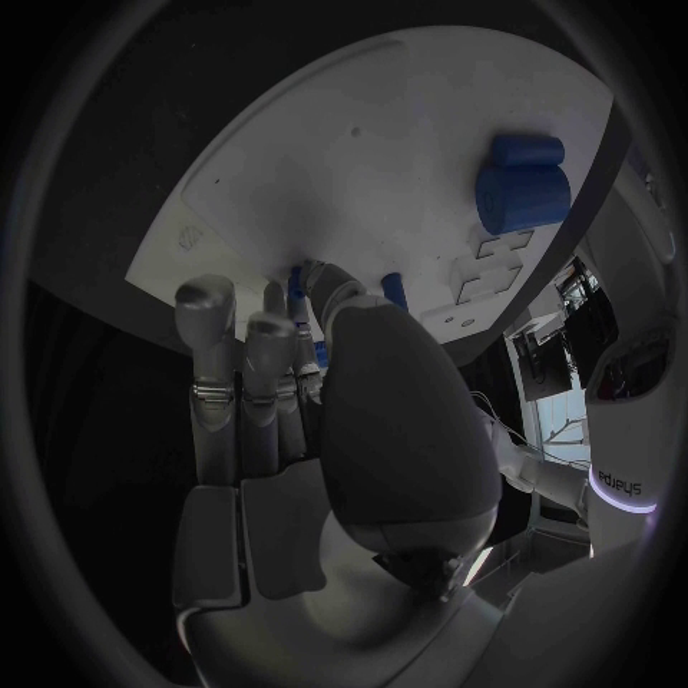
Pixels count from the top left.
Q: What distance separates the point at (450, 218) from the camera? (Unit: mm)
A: 112 mm
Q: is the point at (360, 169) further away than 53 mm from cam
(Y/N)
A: Y
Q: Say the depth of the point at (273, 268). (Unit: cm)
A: 11.9 cm
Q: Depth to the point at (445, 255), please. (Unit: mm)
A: 145 mm
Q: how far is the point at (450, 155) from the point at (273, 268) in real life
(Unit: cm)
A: 12.0 cm
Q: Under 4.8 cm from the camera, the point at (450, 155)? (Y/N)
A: N
